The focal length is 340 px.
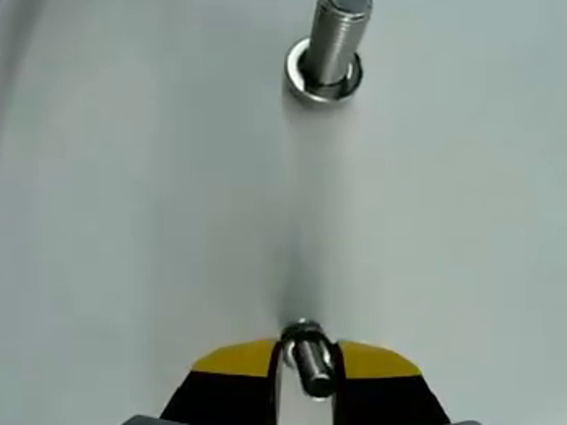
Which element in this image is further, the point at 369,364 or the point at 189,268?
the point at 189,268

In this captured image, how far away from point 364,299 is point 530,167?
0.124 meters

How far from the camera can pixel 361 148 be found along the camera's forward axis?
0.158 metres

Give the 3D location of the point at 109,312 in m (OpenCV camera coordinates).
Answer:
(-0.082, 0.048, 0.144)

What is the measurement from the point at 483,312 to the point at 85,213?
205 mm

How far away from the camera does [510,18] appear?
0.573 ft

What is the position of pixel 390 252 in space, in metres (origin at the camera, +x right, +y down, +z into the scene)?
(0.049, 0.019, 0.152)

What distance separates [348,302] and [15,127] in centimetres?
20.6

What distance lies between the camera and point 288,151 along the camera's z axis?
0.156m

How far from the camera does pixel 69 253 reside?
147mm

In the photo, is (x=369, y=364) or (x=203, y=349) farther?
(x=203, y=349)

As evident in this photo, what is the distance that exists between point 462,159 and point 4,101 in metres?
0.270

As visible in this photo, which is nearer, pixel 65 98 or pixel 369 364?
pixel 369 364

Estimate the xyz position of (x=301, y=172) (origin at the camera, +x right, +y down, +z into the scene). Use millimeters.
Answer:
(8, -18, 155)

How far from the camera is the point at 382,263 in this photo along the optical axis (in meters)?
0.152

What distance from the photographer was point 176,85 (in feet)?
0.519

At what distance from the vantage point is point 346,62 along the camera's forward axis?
128 millimetres

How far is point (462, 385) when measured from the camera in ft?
0.477

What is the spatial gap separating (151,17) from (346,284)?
0.177 m

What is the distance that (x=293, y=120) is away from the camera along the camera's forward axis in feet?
0.519

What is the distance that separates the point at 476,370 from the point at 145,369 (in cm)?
16.5
